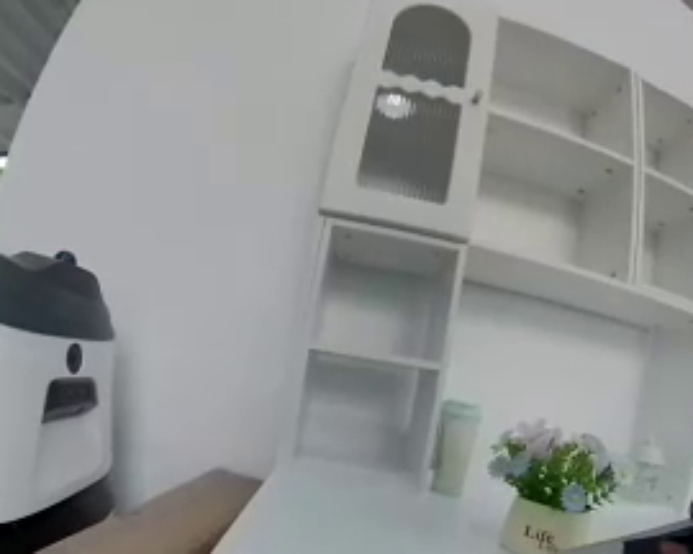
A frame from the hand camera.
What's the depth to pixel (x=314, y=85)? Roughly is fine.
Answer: 112 cm.
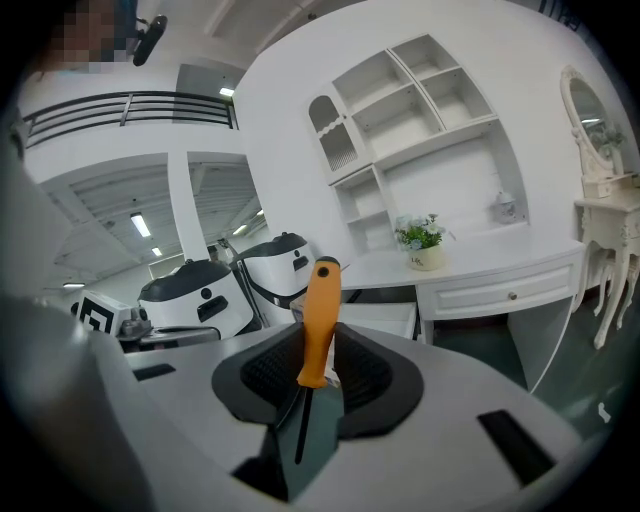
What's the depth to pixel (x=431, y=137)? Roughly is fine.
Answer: 51 cm.
